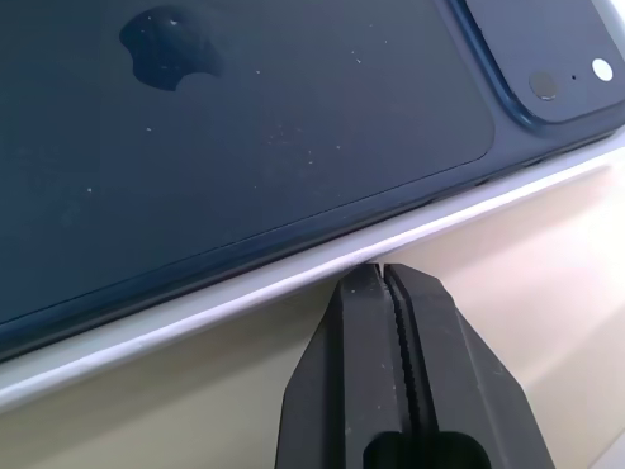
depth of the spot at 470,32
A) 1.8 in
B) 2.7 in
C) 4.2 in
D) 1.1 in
C
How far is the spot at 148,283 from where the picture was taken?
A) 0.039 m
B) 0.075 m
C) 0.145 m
B
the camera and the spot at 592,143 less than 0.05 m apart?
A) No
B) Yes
A
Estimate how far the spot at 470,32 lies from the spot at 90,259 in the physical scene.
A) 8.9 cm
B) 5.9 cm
A
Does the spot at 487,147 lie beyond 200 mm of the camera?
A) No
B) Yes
A
